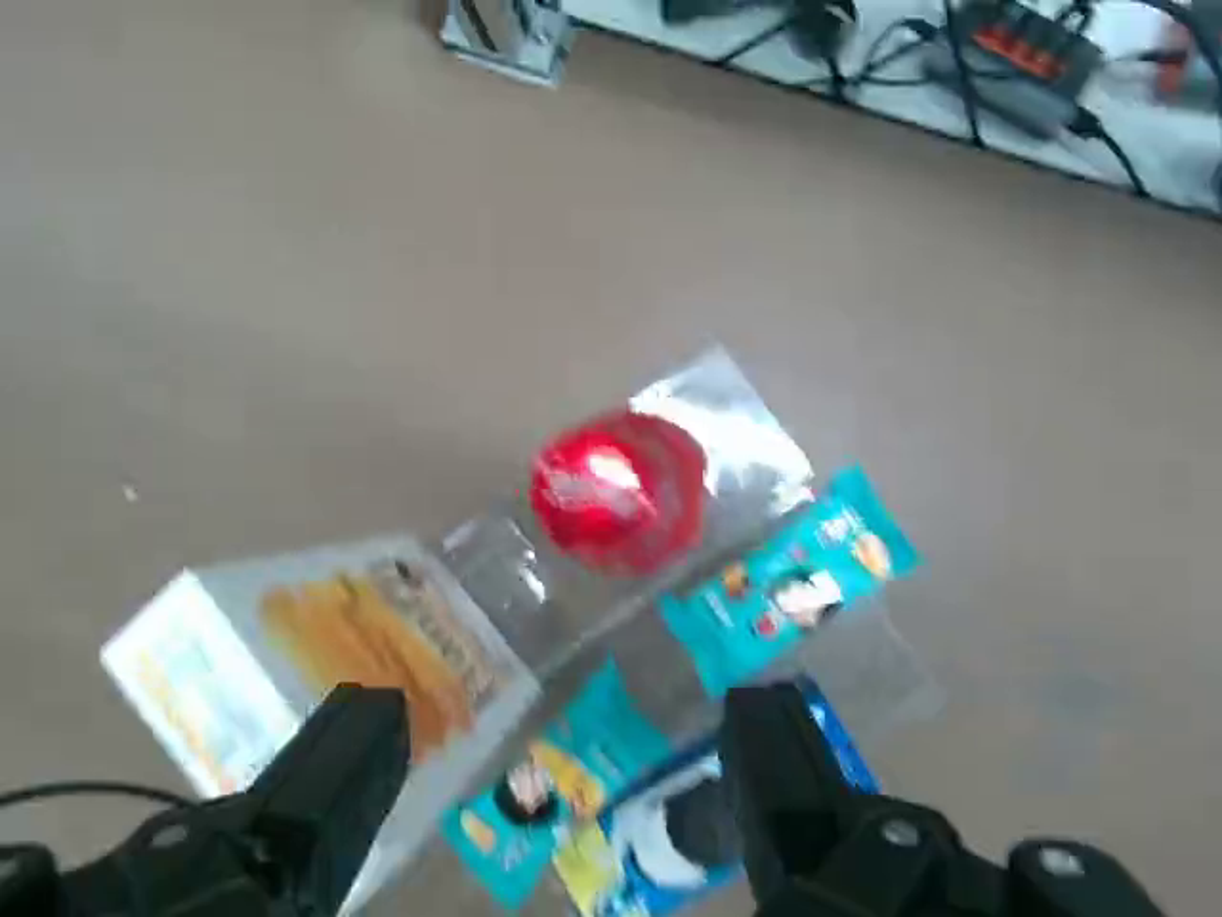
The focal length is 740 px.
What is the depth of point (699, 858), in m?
0.40
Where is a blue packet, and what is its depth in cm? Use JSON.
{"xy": [842, 545], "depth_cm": 35.3}
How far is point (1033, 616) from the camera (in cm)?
46.3
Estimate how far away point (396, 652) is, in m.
0.26
